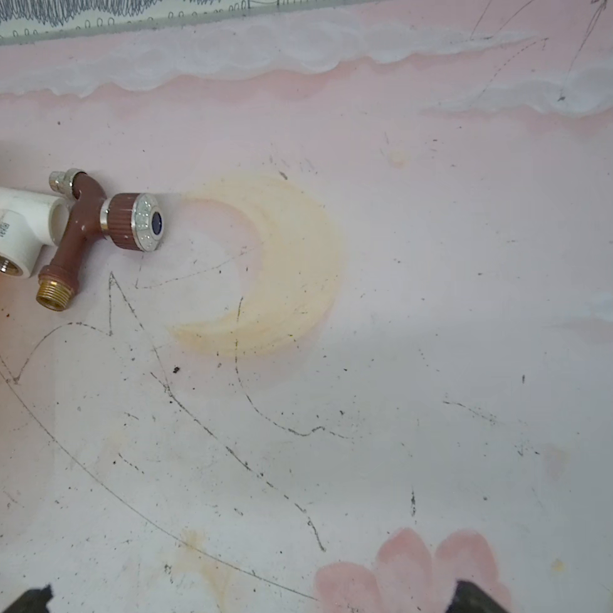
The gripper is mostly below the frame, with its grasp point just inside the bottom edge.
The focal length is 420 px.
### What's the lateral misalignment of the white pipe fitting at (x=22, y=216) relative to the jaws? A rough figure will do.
162 mm to the left

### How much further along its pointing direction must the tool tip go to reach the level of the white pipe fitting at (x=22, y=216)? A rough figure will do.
about 253 mm

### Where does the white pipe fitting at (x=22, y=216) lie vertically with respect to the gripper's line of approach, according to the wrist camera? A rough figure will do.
43 mm up

